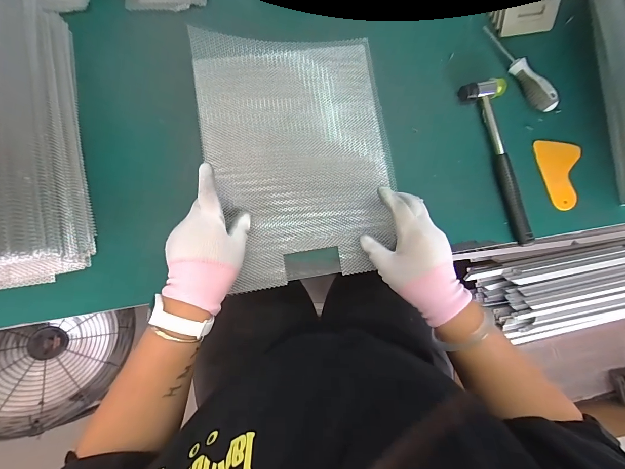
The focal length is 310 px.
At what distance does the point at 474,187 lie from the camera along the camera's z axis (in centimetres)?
48.9

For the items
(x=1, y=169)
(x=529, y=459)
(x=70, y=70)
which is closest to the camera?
(x=529, y=459)

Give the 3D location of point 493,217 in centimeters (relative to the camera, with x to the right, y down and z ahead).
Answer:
(27.0, -2.6, 46.6)

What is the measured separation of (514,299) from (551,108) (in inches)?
13.51

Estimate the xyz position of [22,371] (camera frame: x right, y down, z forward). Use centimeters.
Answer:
(-70.4, 33.2, 75.9)

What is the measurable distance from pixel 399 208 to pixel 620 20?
1.373ft

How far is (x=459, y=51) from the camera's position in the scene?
1.557 ft

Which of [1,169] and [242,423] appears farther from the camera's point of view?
[1,169]

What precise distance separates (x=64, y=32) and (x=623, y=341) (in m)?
1.417

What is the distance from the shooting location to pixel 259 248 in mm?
419

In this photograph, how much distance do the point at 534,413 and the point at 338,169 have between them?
0.370 meters

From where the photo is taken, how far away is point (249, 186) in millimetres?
425

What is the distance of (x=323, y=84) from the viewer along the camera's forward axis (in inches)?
17.47

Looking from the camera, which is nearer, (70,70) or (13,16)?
(13,16)

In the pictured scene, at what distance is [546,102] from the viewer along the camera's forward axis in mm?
446

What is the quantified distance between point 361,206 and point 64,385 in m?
0.919

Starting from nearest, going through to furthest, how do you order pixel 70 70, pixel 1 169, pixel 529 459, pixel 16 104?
pixel 529 459 → pixel 1 169 → pixel 16 104 → pixel 70 70

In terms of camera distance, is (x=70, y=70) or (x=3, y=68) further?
(x=70, y=70)

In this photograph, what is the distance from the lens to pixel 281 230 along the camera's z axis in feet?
1.403

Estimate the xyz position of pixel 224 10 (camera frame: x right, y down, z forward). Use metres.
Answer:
(-0.145, -0.370, 0.517)

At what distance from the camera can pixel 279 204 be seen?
43.1 cm

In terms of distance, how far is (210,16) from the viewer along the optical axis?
51.5 centimetres

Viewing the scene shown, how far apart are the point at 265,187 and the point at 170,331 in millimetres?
212
